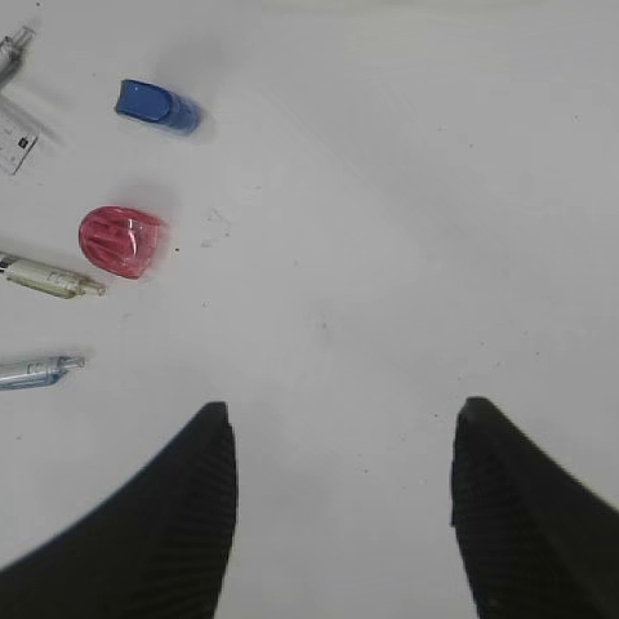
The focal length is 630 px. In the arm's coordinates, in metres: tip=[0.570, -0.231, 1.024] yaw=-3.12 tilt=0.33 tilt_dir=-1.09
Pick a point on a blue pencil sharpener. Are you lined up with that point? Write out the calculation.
Blue pencil sharpener: at (151, 103)
Where the gripper would land: (396, 278)
Offset right in the picture: about -0.125 m
Offset up in the picture: about 0.092 m
Picture right, in the arm's axes = (cos(yaw), sin(yaw)) = (cos(-3.12), sin(-3.12)) = (-1.000, -0.022)
Picture up, in the arm's axes = (-sin(yaw), cos(yaw)) = (0.022, -1.000)
Move = offset right * picture right + offset up * picture up = -0.125 * (-1.000, -0.022) + 0.092 * (0.022, -1.000) = (0.127, -0.089) m
New position = tip + move = (0.570, -0.231) + (0.127, -0.089) = (0.697, -0.320) m
Distance to move = sqrt(0.127^2 + (-0.089)^2) = 0.155 m
Lined up (within 0.02 m)? 0.155 >= 0.02, so no
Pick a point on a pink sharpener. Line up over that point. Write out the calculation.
Pink sharpener: at (116, 235)
Where the gripper would land: (396, 278)
Offset right in the picture: about -0.155 m
Offset up in the picture: about 0.023 m
Picture right, in the arm's axes = (cos(yaw), sin(yaw)) = (cos(-3.12), sin(-3.12)) = (-1.000, -0.022)
Picture up, in the arm's axes = (-sin(yaw), cos(yaw)) = (0.022, -1.000)
Move = offset right * picture right + offset up * picture up = -0.155 * (-1.000, -0.022) + 0.023 * (0.022, -1.000) = (0.156, -0.020) m
New position = tip + move = (0.570, -0.231) + (0.156, -0.020) = (0.726, -0.251) m
Distance to move = sqrt(0.156^2 + (-0.020)^2) = 0.157 m
Lined up to begin with (within 0.02 m)? 0.157 >= 0.02, so no
